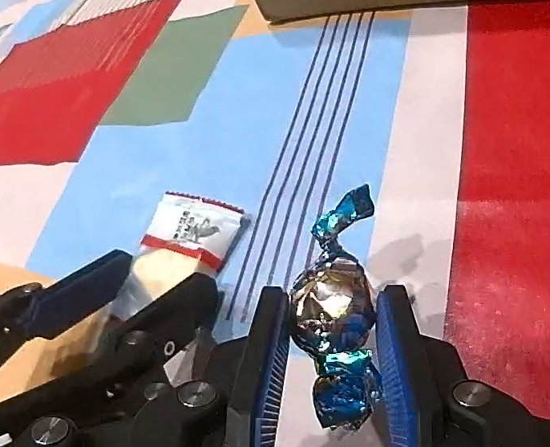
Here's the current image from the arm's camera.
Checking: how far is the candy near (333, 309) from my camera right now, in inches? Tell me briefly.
Estimated at 4.6 inches.
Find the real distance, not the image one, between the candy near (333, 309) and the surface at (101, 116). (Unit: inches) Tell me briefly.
Somewhere around 9.3 inches.
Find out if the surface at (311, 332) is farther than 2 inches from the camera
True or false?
true
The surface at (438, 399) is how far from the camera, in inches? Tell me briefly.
I'd estimate 3.1 inches.
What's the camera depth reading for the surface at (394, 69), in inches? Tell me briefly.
8.7 inches, roughly.
